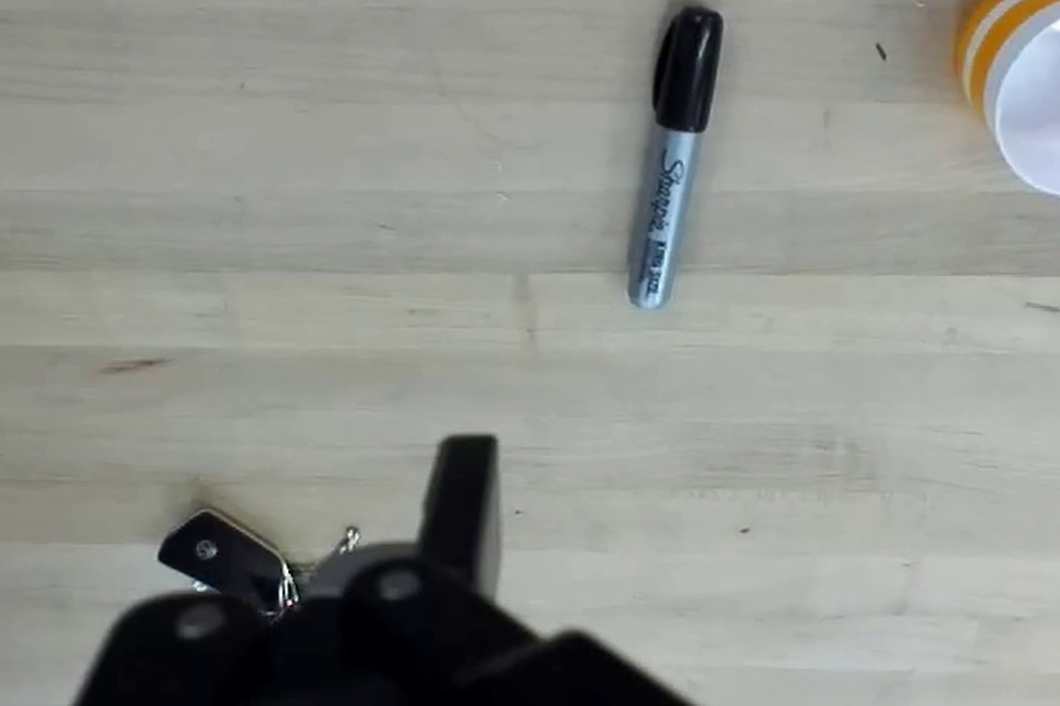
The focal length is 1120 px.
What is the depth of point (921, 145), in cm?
50.8
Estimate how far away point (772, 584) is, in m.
0.63
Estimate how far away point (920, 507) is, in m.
0.60
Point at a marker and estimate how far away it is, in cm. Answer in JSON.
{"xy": [691, 43], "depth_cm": 46.9}
